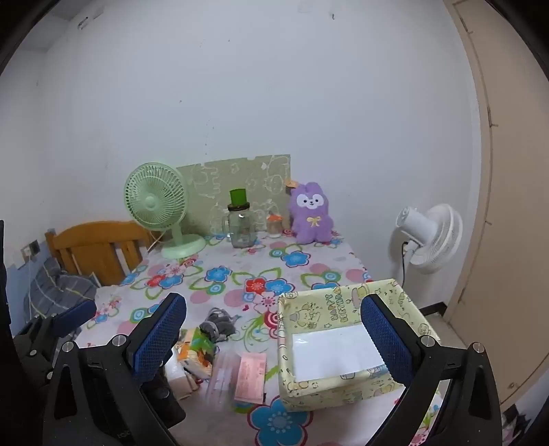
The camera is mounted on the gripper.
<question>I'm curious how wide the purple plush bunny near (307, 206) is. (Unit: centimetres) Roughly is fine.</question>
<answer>about 12 centimetres</answer>
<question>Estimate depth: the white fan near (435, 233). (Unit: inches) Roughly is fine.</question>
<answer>about 24 inches</answer>
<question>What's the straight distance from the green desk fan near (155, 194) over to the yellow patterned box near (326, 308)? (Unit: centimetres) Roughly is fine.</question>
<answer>about 53 centimetres</answer>
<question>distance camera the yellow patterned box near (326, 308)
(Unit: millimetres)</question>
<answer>about 312 millimetres</answer>
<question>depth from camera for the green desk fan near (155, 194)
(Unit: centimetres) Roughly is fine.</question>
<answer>about 53 centimetres</answer>
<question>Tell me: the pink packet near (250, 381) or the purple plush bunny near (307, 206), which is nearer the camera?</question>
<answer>the pink packet</answer>
